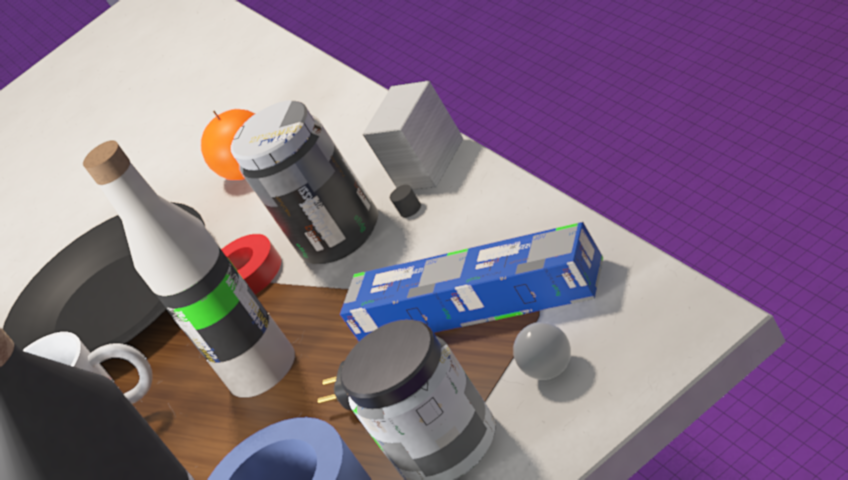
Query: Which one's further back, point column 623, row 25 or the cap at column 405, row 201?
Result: point column 623, row 25
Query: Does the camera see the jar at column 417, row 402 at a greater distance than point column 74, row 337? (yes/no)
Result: No.
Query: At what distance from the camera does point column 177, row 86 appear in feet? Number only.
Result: 6.1
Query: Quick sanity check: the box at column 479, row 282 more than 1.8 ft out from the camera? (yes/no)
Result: Yes.
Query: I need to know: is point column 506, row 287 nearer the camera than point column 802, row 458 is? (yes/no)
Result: Yes.
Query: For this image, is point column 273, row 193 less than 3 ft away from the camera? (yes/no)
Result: No.
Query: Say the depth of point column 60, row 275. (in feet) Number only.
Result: 5.4
